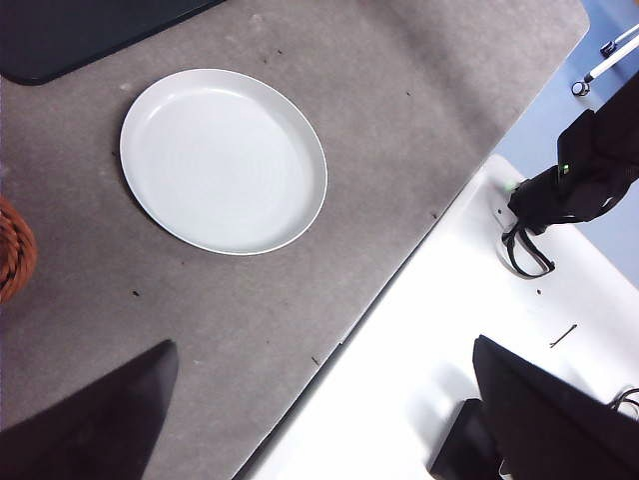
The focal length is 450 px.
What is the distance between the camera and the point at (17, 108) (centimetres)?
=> 36.7 cm
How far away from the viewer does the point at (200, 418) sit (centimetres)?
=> 34.7 cm
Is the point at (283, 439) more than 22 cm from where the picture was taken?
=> yes
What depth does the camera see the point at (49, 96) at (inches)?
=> 15.0 in
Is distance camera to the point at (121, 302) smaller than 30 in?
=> yes
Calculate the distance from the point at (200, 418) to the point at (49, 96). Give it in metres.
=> 0.292 m
